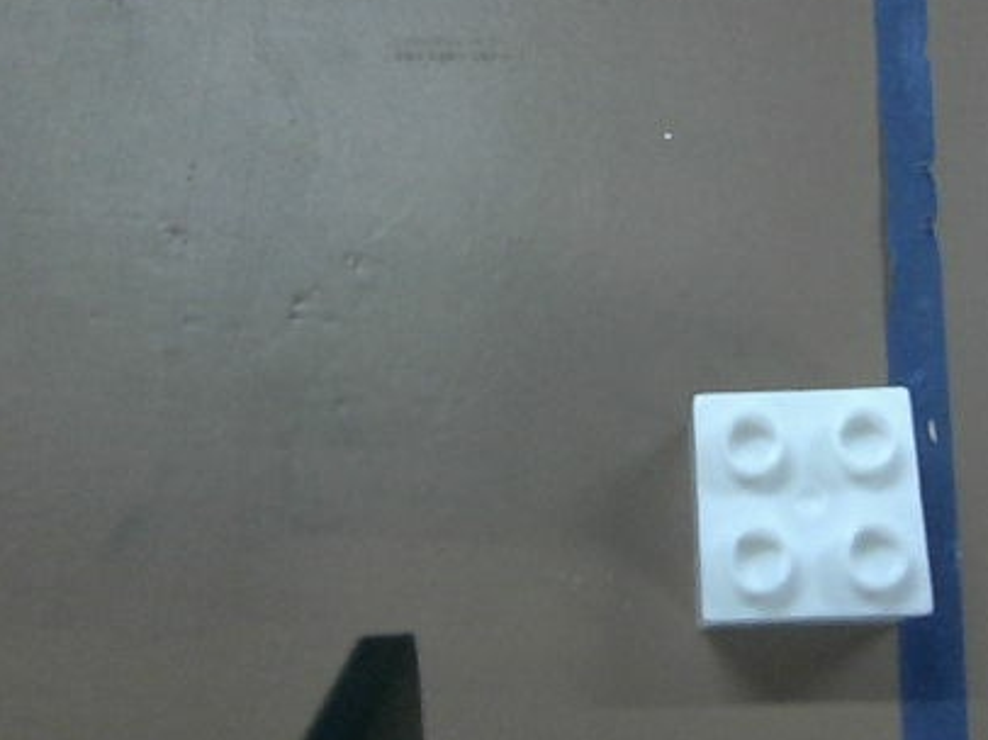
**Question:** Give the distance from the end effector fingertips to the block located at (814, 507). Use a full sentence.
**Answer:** The distance separating the block located at (814, 507) from the fingertips is 25 millimeters.

